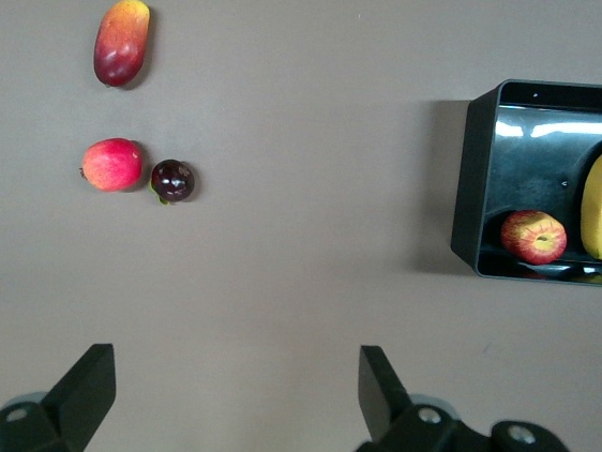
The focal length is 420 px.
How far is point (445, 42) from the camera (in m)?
0.580
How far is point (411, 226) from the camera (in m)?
0.612
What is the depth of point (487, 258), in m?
0.603
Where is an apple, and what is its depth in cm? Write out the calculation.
Position in the image: (532, 237)
Endpoints: (519, 258), (549, 215)
Size in the image = sqrt((549 - 519)**2 + (258 - 215)**2) = 52 px
Physical size ~ 6.8 cm
Distance from the camera = focal length * physical size / size in the image = 420 * 6.8 / 52 = 54.9 cm
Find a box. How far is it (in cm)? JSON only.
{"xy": [469, 178], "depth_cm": 55.6}
